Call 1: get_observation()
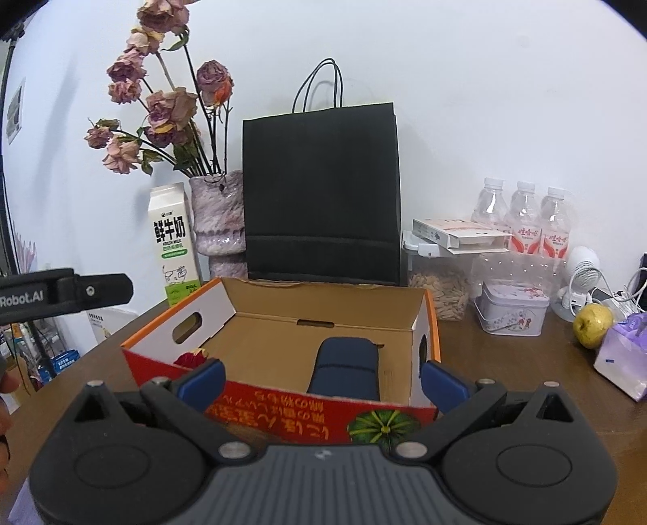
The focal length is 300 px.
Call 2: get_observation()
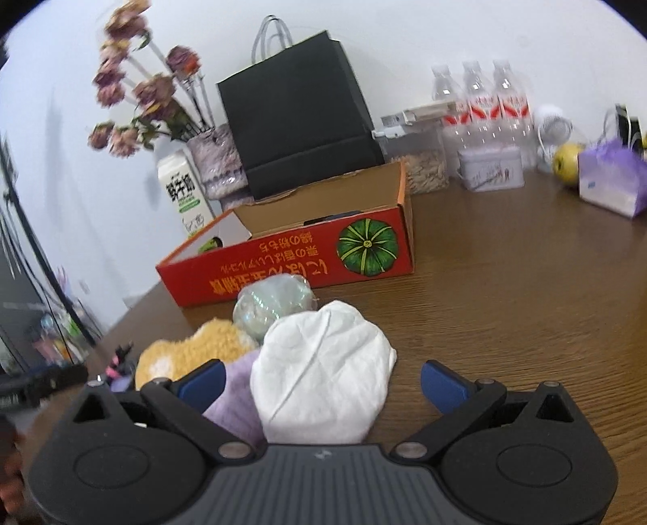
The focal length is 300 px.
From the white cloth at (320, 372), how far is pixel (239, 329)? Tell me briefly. About 8.1 cm.
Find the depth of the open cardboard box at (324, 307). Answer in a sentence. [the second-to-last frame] That's 44.3 cm.
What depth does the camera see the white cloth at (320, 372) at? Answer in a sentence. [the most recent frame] Its depth is about 15.6 cm.
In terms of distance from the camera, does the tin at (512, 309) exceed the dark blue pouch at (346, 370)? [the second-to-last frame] yes
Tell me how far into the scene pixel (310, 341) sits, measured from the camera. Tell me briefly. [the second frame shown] Somewhere near 16.8 cm.
